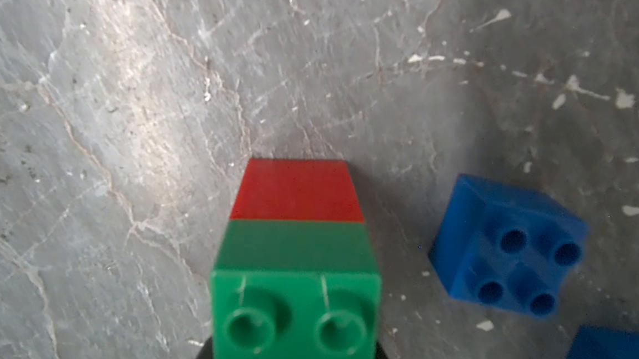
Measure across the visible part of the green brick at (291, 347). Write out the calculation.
True size ≈ 2.9 cm
Endpoints: (213, 347), (374, 347)
Size in the image = 374 − 213 = 161 px
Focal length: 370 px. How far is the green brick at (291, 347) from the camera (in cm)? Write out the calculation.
Distance = focal length × true size / size in the image = 370 × 2.9 / 161 = 6.7 cm
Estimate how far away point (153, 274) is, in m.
0.136
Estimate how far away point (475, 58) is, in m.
0.113
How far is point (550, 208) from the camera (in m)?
0.112
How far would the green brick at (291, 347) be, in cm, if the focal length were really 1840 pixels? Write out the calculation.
Distance = focal length × true size / size in the image = 1840 × 2.9 / 161 = 33.1 cm
